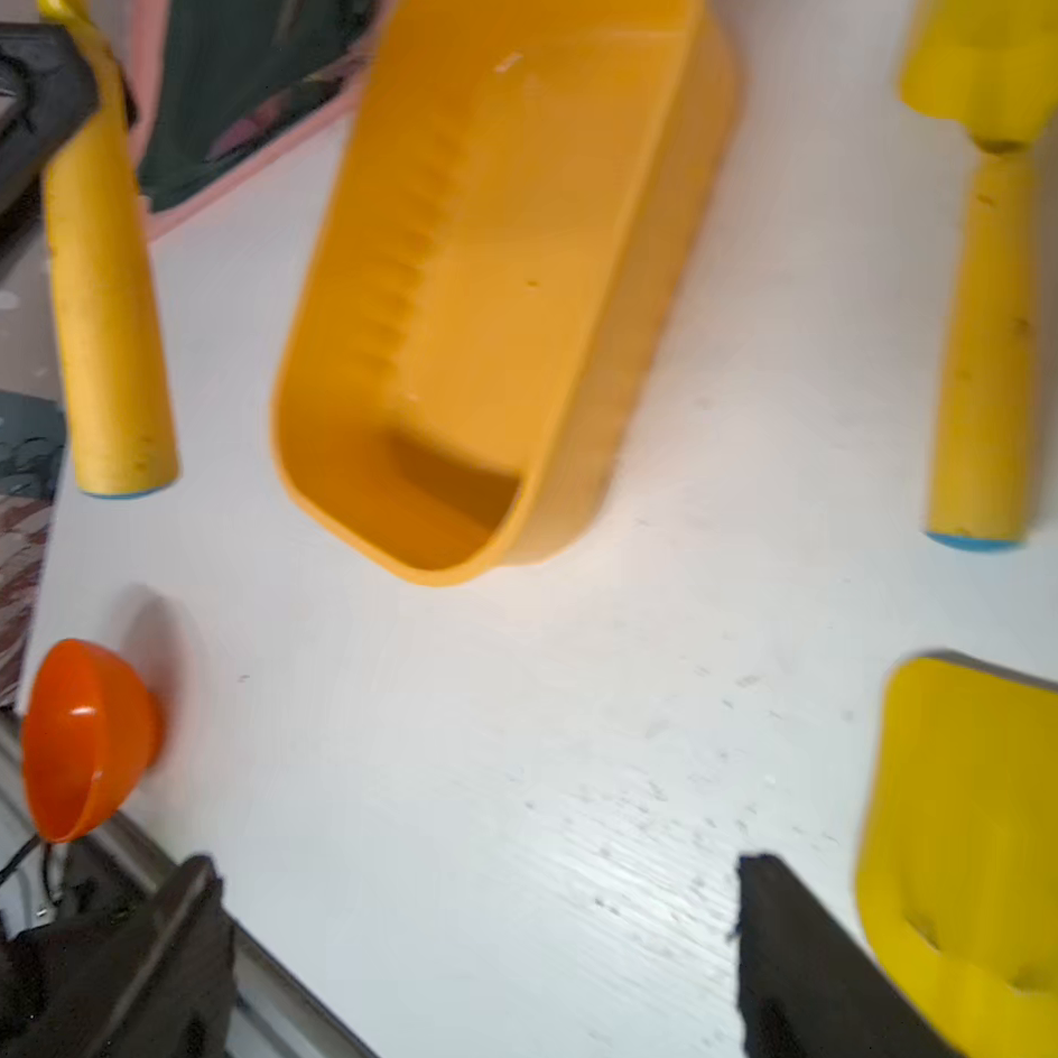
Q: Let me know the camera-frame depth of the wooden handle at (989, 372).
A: Approx. 20.9 centimeters
